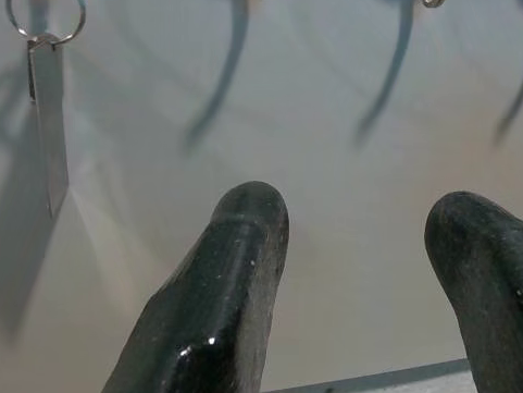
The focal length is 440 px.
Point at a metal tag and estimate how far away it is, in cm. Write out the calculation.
Pixel: (46, 78)
Edge pixels: (43, 35), (53, 217)
Size in pixels = √((53 − 43)² + (217 − 35)²) = 182 px
Actual size ≈ 5.7 cm
Depth = focal length × actual size ÷ size in pixels = 440 × 5.7 ÷ 182 = 13.8 cm
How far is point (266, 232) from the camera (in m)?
0.077
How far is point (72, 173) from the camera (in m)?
0.141
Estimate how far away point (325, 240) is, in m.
0.170
